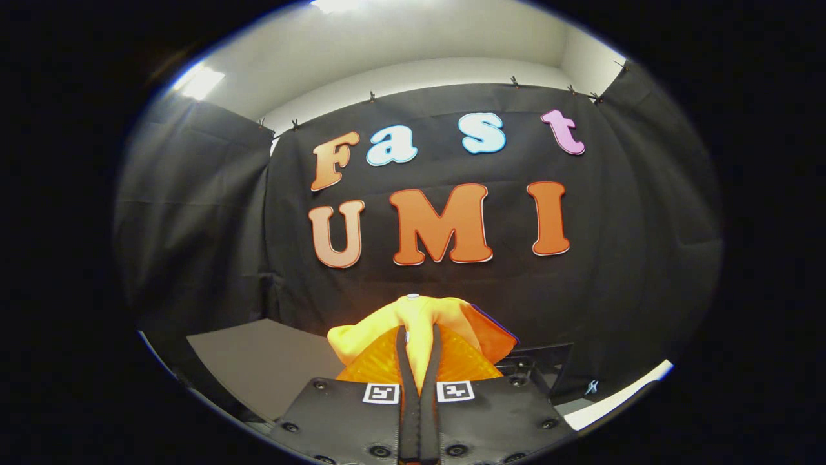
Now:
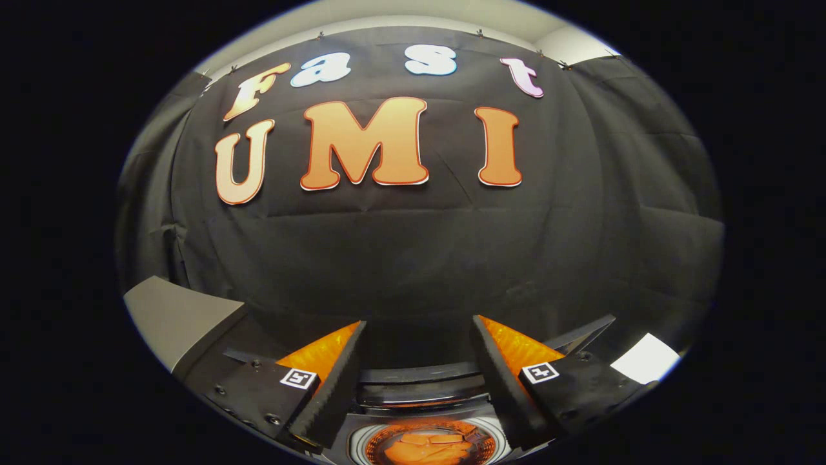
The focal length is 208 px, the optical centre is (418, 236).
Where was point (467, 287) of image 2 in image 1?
[522, 336]
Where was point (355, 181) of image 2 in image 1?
[436, 259]
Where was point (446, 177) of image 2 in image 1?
[506, 253]
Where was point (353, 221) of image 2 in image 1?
[436, 288]
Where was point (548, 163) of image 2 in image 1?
[592, 224]
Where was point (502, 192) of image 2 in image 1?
[552, 259]
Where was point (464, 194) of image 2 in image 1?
[521, 265]
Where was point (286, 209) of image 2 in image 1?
[381, 276]
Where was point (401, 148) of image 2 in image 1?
[470, 232]
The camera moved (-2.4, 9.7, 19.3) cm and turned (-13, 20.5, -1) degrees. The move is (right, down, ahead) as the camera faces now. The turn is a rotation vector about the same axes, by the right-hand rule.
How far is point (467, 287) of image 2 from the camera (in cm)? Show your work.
Match in image 1: (522, 336)
Lens distortion: too large to triangulate
Depth ≈ 64.9 cm
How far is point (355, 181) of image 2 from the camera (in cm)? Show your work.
Match in image 1: (436, 259)
Lens distortion: too large to triangulate
Depth ≈ 53.9 cm
